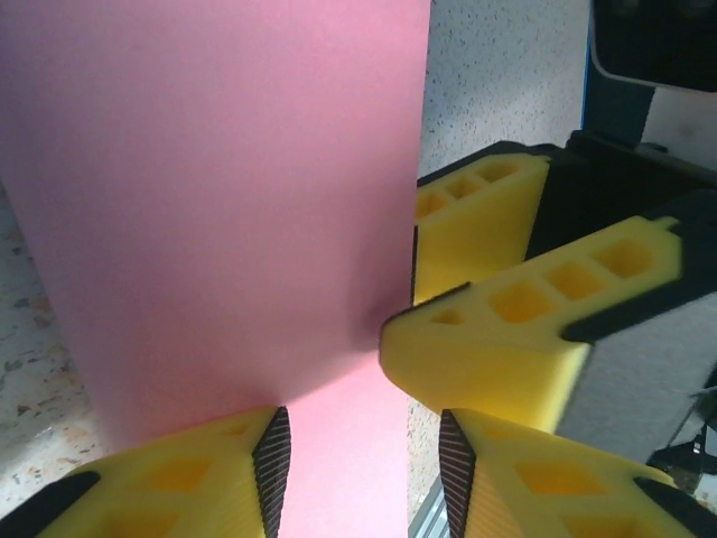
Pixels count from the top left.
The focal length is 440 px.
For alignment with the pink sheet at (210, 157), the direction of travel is left.
